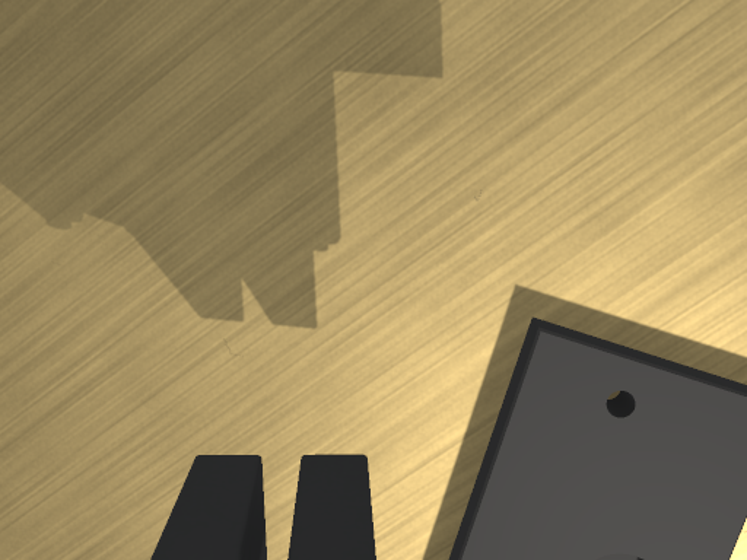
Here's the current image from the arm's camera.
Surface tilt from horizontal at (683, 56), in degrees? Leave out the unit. 0
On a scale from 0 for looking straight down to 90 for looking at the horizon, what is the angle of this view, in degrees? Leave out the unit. 9
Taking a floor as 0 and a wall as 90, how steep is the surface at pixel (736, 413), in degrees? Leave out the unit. 0
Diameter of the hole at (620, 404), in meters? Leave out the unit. 0.005
